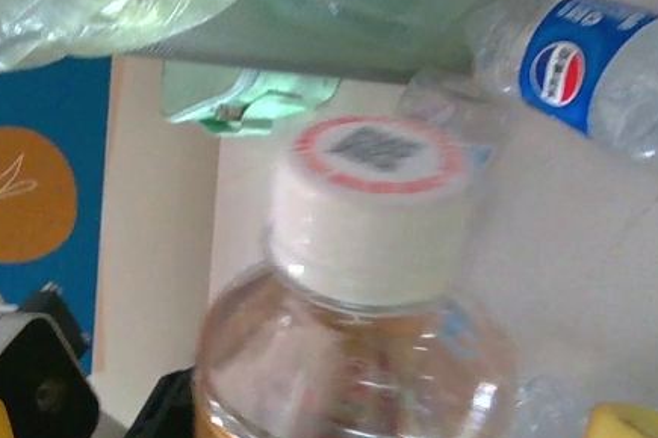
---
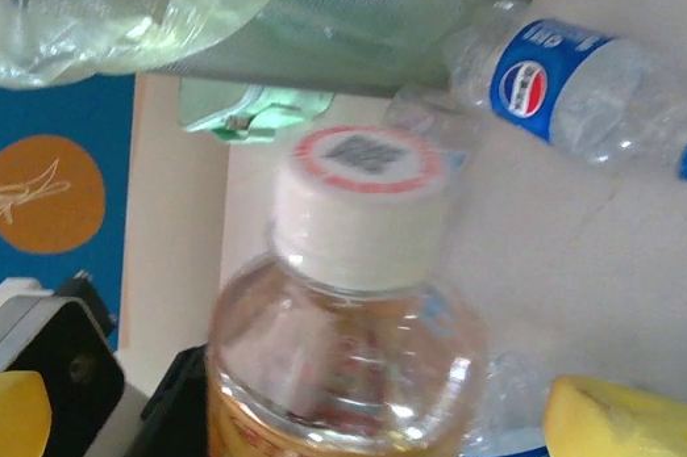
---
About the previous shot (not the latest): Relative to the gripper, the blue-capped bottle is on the right.
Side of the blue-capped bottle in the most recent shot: right.
